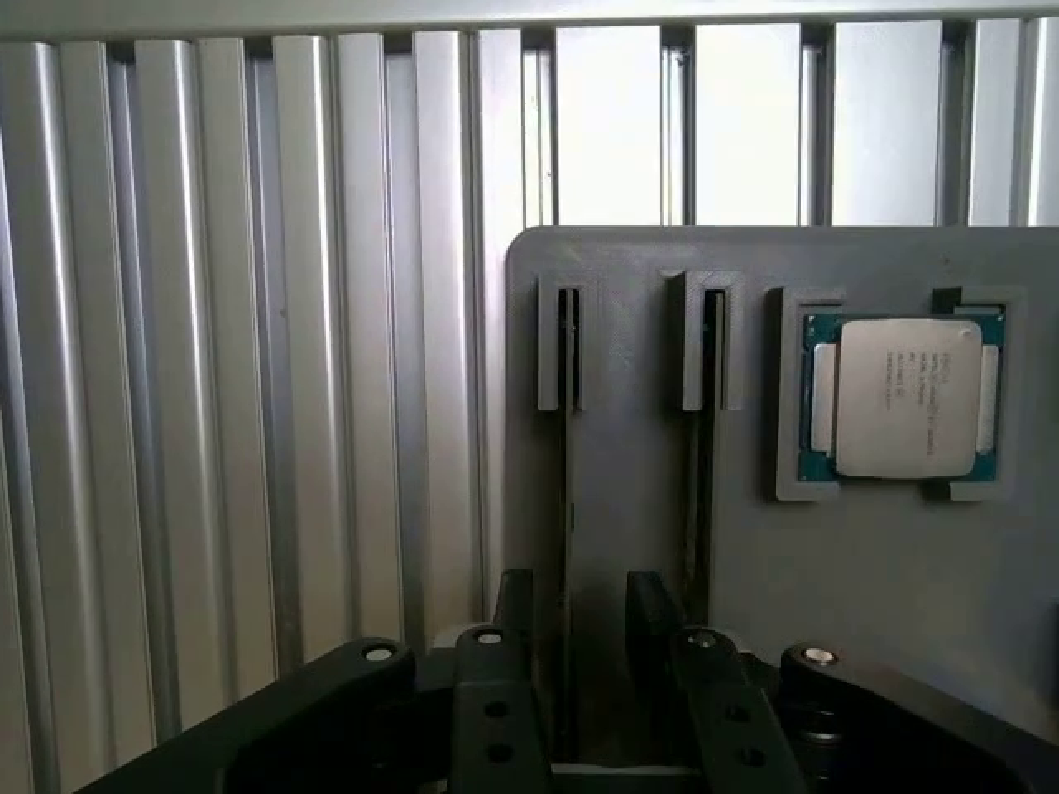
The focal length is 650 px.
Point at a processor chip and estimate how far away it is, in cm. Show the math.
Pixel: (910, 371)
Edges: (905, 479), (911, 318)
Apparent span = √((911 - 905)² + (479 - 318)²) = 161 px
True span ≈ 4.2 cm
Depth = focal length × true span / apparent span = 650 × 4.2 / 161 = 17.0 cm
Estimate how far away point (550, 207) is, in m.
0.190
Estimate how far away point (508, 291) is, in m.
0.187
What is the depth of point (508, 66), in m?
0.186
